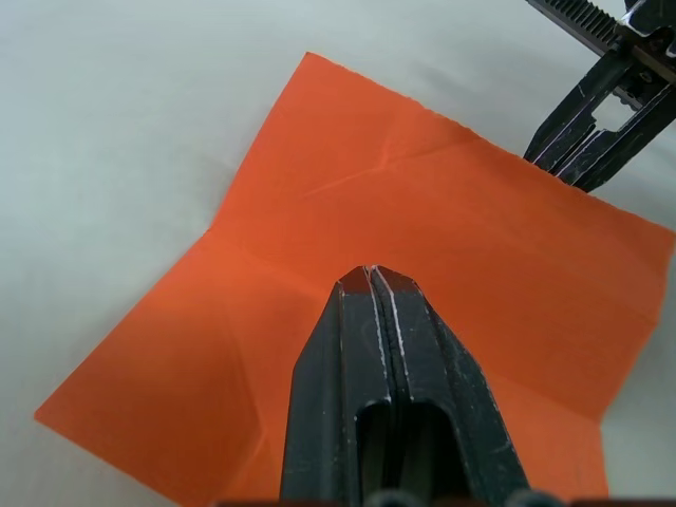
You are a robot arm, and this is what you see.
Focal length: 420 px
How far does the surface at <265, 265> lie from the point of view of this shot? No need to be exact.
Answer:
122 millimeters.
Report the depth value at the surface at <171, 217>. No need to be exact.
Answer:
132 millimeters.
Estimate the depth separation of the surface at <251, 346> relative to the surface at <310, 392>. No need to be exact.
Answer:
45 millimeters.
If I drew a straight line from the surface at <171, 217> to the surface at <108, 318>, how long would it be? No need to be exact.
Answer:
38 millimeters.
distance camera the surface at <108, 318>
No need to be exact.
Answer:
108 millimeters.
